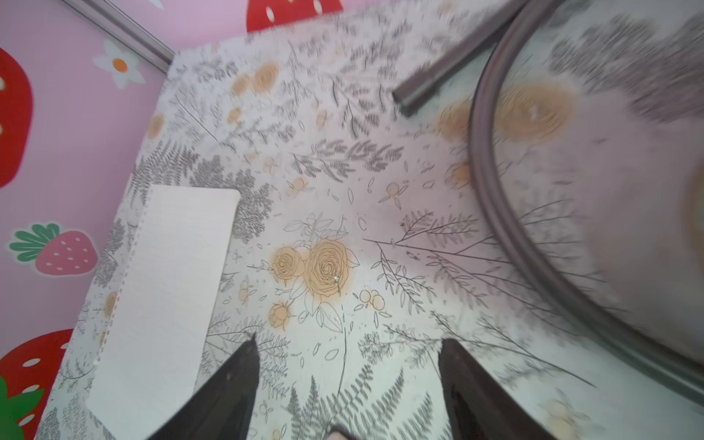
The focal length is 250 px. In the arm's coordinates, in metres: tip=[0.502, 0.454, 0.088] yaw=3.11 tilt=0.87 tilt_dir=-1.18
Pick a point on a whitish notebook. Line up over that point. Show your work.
Whitish notebook: pixel (157, 327)
Where the gripper would land: (399, 336)
Error right in the picture ≈ -0.255 m
Error up in the picture ≈ -0.007 m, ignoring height (the point only appears above the landing spot because of the viewpoint)
Picture right, in the arm's axes = (cos(yaw), sin(yaw)) = (cos(3.11), sin(3.11)) = (-1.000, 0.032)
Picture up, in the arm's axes = (-sin(yaw), cos(yaw)) = (-0.032, -1.000)
Move = error right · picture right + error up · picture up = -0.255 · (-1.000, 0.032) + (-0.007) · (-0.032, -1.000) = (0.255, -0.001) m
Target = tip + move = (0.502, 0.454) + (0.255, -0.001) = (0.757, 0.453) m
Length of the move = √(0.255² + (-0.001)²) = 0.255 m
Lined up already (within 0.02 m)? 0.255 ≥ 0.02, so no
